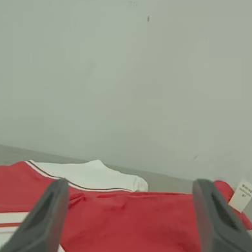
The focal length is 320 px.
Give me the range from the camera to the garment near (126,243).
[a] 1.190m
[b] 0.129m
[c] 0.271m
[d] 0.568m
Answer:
[c]
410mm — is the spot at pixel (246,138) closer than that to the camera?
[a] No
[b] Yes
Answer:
[a]
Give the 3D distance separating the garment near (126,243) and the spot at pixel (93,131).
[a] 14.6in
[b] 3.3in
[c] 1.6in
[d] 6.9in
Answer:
[a]
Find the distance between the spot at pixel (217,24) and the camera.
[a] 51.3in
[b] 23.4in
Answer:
[b]
